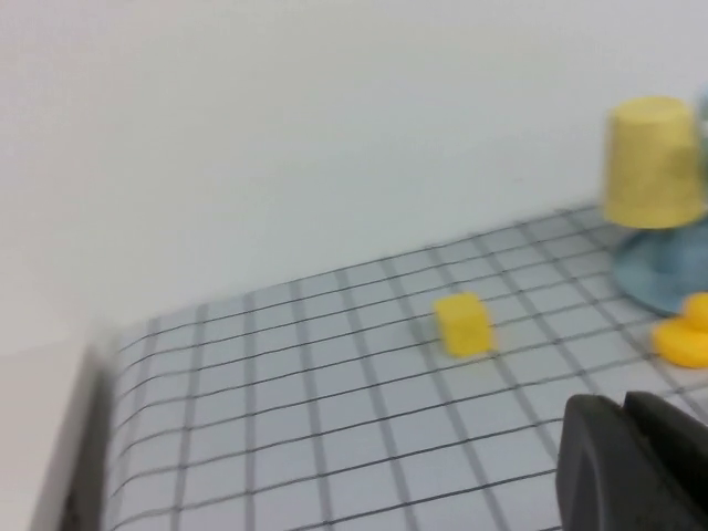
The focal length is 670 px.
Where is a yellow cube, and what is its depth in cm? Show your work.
Position in the image: (462, 320)
Opposite edges: (456, 294), (472, 354)
Span in pixels = √((472 − 456)² + (354 − 294)²) = 62 px
Actual span ≈ 4.8 cm
Distance = focal length × actual span ÷ span in pixels = 670 × 4.8 ÷ 62 = 51.9 cm
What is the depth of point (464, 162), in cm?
67.0
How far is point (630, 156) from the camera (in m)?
0.512
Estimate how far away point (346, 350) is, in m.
0.558
